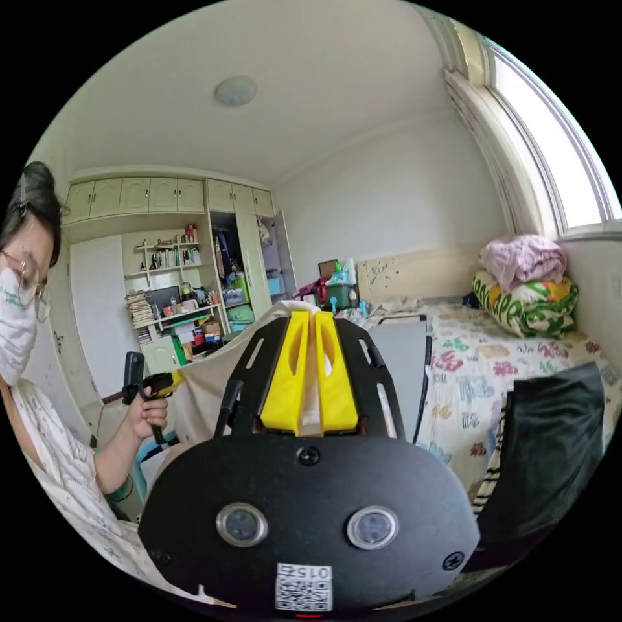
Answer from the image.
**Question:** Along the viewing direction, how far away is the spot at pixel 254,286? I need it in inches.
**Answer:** roughly 160.9 inches

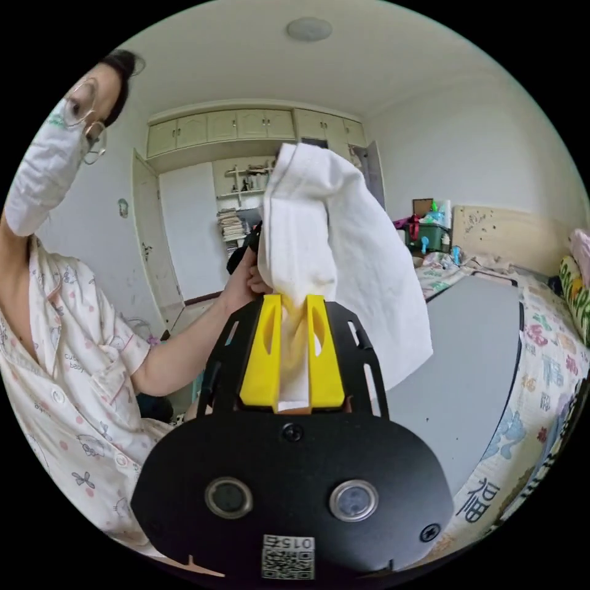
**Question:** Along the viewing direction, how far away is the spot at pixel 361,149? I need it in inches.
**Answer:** roughly 128.6 inches

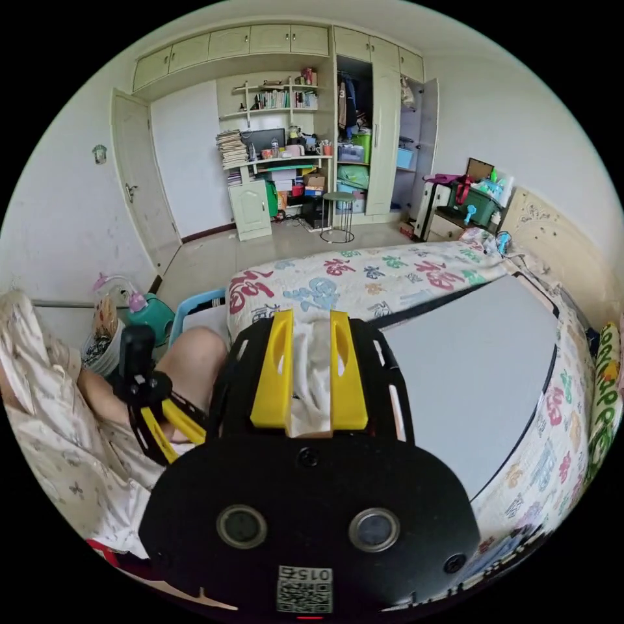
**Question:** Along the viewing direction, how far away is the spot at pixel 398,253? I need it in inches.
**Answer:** roughly 45.0 inches

